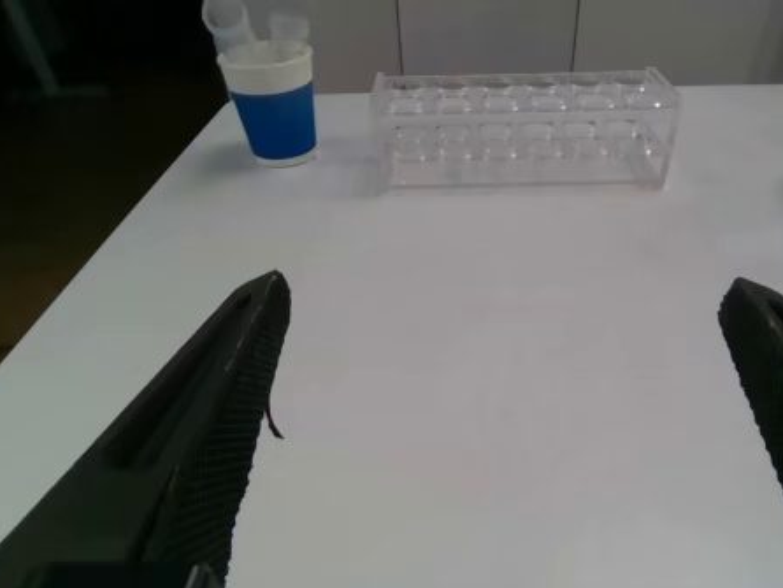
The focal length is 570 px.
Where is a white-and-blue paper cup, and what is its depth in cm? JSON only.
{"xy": [269, 86], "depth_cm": 46.1}
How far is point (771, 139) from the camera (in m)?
0.534
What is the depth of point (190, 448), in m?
0.076
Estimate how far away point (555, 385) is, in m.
0.304
